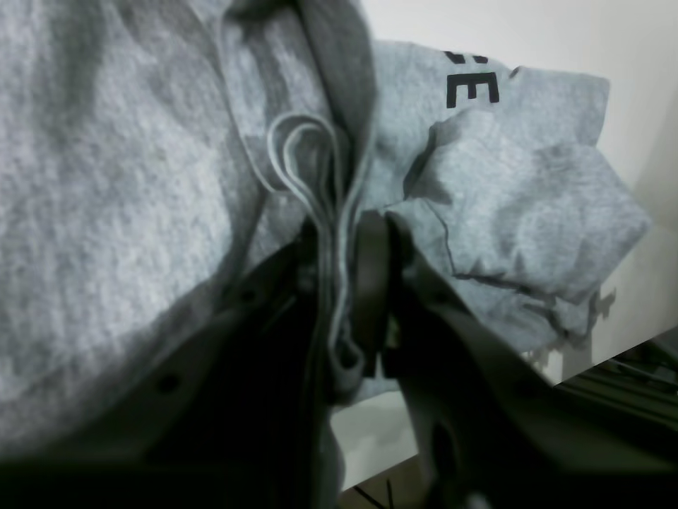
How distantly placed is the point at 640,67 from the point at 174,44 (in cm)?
44.9

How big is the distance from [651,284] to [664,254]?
2.00 inches

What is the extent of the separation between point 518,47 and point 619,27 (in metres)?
0.177

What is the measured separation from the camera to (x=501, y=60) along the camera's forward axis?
0.240 meters

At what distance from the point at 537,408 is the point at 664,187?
0.532 m

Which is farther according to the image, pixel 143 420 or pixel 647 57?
pixel 647 57

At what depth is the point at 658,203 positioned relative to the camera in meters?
0.431

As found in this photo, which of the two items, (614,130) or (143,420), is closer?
(143,420)

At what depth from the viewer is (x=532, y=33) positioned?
259 mm

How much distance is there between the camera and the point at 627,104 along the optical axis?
14.06 inches

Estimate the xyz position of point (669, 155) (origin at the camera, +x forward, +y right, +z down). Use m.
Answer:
(0.440, 0.399, -0.119)

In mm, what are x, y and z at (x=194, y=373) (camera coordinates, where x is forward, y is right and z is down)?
(66, -25, 20)

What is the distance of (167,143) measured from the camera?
127 mm

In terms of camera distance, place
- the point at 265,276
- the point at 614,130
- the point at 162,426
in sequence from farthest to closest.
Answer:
1. the point at 614,130
2. the point at 265,276
3. the point at 162,426

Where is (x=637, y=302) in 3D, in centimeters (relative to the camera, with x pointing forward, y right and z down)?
(41.6, 33.9, 5.4)

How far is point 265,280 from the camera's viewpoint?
9.3cm

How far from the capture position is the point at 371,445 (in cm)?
20.1

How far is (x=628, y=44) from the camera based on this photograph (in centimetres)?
35.0

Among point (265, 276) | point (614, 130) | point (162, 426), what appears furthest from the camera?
point (614, 130)

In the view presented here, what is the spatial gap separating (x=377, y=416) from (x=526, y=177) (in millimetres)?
149

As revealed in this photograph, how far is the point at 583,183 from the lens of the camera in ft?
0.633

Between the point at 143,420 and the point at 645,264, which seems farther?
the point at 645,264

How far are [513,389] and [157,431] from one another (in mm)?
54
